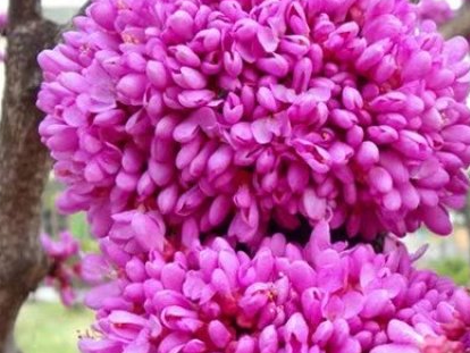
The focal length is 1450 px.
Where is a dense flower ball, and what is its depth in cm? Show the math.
Location: (257, 97)
Endpoints: (45, 83), (468, 110)
Span in pixels = √((468 − 45)² + (110 − 83)²) = 424 px
Physical span ≈ 10.0 cm
Depth = focal length × physical span / span in pixels = 1450 × 10.0 / 424 = 34.2 cm
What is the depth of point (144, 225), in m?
0.343
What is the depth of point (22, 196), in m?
0.430
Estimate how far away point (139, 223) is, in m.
0.342
